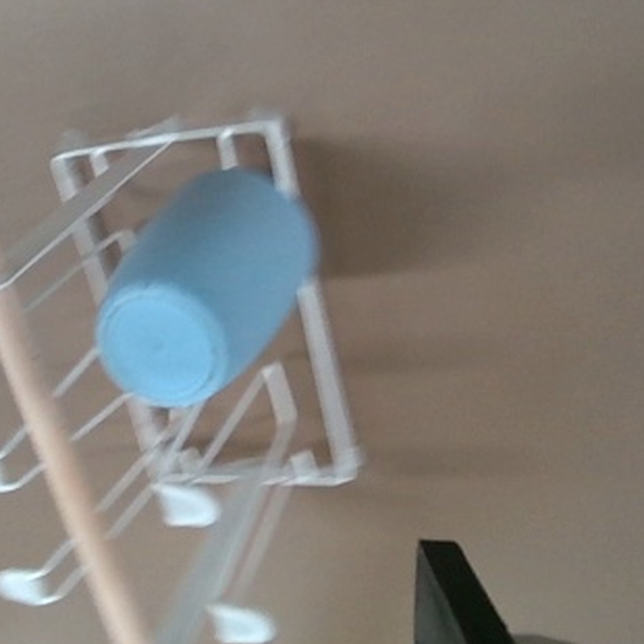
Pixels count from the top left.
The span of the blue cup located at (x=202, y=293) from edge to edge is 6.4 cm.
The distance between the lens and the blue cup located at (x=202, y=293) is 28.7 cm.
